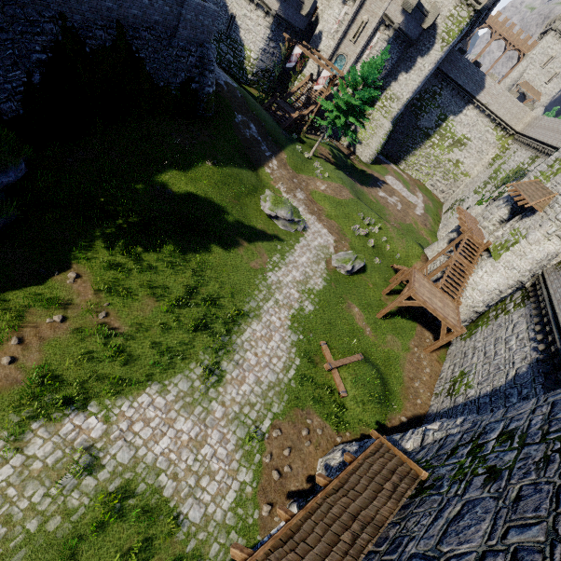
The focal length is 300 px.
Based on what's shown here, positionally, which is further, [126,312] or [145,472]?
[126,312]

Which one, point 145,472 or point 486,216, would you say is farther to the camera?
point 486,216

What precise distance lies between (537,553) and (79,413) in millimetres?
10709

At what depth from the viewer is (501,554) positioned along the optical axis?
374cm

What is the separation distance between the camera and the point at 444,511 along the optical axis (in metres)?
5.29

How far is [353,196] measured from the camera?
31.6m

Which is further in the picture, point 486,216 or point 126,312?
point 486,216

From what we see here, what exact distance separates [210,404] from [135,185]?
11.2m

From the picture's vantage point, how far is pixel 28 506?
24.6 feet

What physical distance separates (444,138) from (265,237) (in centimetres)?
4248

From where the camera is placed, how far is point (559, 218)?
1790cm

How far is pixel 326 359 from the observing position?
51.2ft

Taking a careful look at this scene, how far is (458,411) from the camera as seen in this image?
1445 cm

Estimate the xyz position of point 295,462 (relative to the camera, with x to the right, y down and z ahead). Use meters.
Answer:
(0.58, 6.99, 11.62)

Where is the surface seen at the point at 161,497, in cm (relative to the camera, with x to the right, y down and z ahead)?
(-352, 639, 894)

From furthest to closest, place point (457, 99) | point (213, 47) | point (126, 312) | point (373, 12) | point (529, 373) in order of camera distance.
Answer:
point (457, 99), point (373, 12), point (213, 47), point (529, 373), point (126, 312)

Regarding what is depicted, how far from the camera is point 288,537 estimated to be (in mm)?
5823

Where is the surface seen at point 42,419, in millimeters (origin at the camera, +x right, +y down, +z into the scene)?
(-6827, 3977, 8614)

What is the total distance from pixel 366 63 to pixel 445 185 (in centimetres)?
3005

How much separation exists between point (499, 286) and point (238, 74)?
1542 inches

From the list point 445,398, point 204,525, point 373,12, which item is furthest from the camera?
point 373,12

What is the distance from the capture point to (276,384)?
524 inches

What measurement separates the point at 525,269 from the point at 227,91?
26737 millimetres
